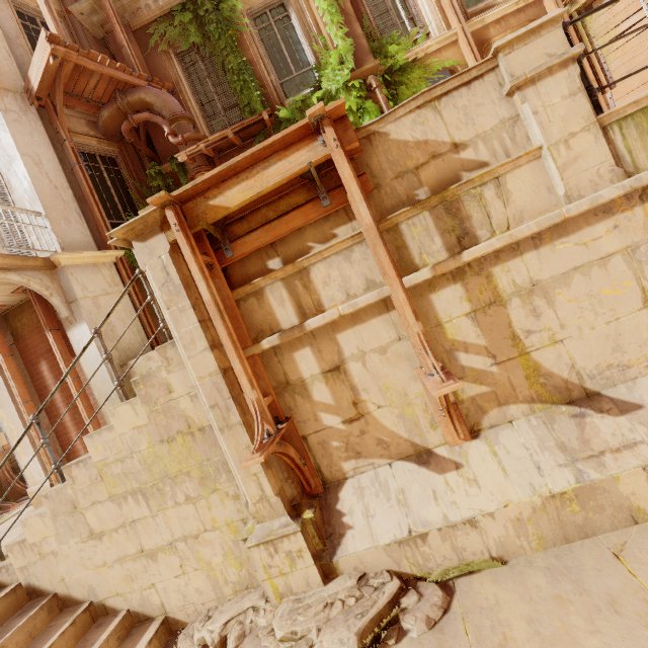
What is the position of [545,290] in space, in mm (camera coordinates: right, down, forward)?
(2240, -344, 3281)

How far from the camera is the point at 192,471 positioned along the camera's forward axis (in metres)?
3.89

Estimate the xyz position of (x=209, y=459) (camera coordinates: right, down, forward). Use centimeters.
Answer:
(-136, 160, 384)

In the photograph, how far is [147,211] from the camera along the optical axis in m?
3.30

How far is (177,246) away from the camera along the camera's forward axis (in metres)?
3.59

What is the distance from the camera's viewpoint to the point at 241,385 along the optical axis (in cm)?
333

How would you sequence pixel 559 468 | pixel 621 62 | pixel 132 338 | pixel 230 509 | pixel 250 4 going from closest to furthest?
pixel 559 468
pixel 230 509
pixel 132 338
pixel 621 62
pixel 250 4

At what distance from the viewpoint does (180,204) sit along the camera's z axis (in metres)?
3.38

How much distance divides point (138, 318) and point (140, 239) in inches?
174

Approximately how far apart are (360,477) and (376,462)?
9.8 inches

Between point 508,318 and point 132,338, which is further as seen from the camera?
point 132,338

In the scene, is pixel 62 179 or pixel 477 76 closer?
pixel 477 76

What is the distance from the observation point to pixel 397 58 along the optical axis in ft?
26.8

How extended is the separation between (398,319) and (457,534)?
2.19 m

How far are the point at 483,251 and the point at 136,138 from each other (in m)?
8.89

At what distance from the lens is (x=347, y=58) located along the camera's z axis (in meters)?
7.97

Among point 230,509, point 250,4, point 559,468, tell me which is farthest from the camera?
point 250,4

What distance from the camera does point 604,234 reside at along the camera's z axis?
3168mm

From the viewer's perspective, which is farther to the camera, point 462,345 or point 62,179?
point 62,179

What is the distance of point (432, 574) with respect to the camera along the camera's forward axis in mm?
3178

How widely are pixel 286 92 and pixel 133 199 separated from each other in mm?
5159

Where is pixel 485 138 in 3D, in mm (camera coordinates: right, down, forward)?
(1649, -1897, 3309)

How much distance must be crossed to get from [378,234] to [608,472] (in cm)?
301
